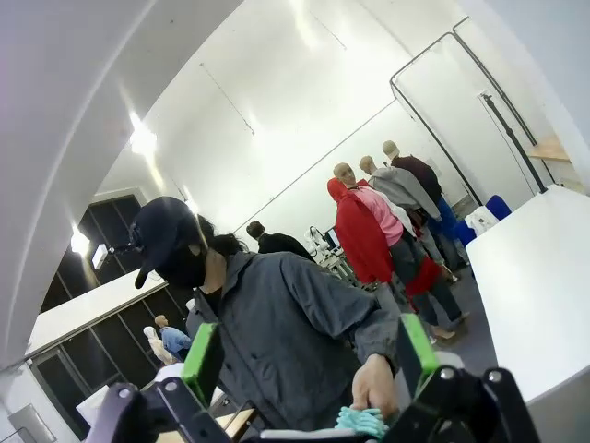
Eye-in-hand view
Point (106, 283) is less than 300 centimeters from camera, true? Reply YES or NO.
NO

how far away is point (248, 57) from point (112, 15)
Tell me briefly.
Measured in 3D, the distance from point (112, 15) to point (248, 57) is 459.0 centimeters.

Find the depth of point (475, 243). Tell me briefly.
From the lens, point (475, 243) is about 144.9 centimeters away.

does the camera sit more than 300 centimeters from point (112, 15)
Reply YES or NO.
NO

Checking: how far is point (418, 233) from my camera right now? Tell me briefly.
Point (418, 233) lies at roughly 304.8 centimeters from the camera.

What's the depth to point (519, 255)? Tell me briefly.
Point (519, 255) sits 102.0 centimeters from the camera.

